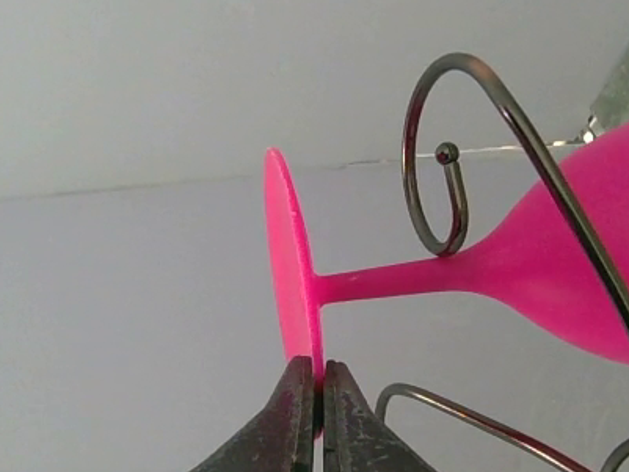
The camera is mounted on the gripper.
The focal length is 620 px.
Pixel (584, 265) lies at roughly 156 mm from the camera.
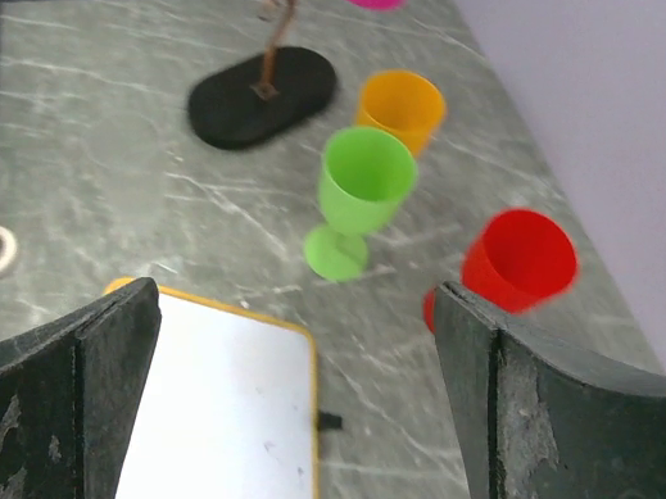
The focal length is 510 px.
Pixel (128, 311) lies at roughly 121 mm from the camera.
